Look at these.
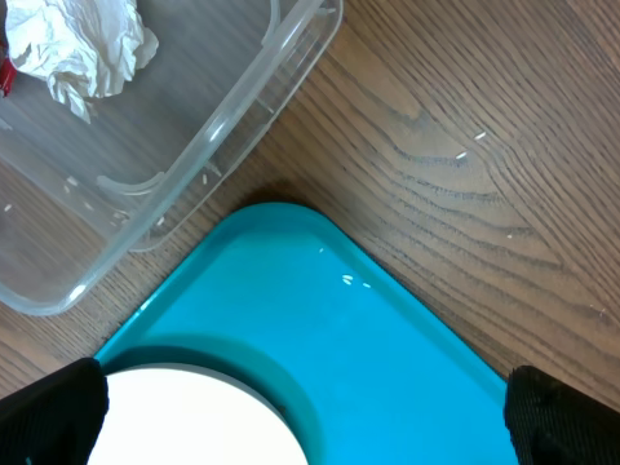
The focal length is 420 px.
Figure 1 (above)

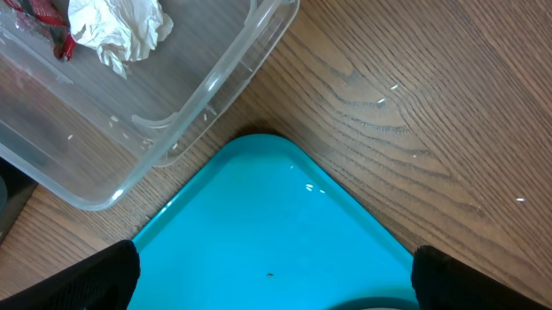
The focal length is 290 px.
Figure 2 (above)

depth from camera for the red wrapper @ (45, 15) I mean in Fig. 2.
Roughly 8.6 inches.
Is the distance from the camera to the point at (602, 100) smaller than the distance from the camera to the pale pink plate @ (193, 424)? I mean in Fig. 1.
Yes
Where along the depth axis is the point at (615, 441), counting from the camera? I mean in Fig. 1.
Depth: 2.5 inches.
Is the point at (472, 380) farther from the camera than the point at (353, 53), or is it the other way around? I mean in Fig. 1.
That would be the point at (472, 380).
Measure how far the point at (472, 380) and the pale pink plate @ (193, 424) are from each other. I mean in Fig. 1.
It's about 7.5 inches.
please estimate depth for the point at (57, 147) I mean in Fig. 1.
I'd say 9.7 inches.
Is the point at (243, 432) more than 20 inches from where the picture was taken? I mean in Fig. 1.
No
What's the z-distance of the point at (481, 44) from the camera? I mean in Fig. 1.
Its depth is about 9.0 inches.
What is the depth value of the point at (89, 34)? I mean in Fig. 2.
Maybe 7.6 inches.
